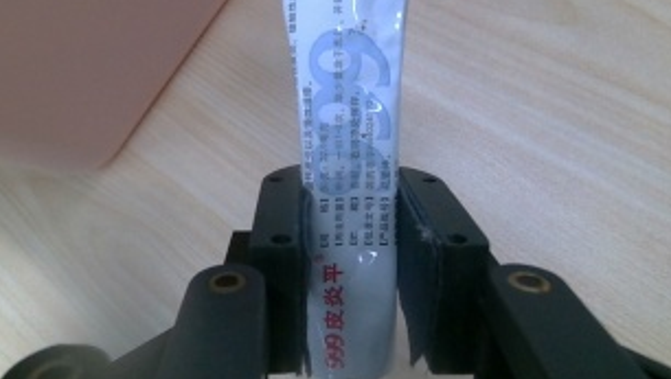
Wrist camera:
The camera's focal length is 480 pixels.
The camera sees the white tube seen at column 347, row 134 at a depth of 0.090 m.
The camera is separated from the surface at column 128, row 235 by 0.184 m.
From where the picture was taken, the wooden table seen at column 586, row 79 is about 0.168 m away.
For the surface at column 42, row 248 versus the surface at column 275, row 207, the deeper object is the surface at column 42, row 248.
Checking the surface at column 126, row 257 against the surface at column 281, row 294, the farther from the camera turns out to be the surface at column 126, row 257.
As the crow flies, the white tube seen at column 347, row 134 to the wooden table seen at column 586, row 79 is 0.117 m.
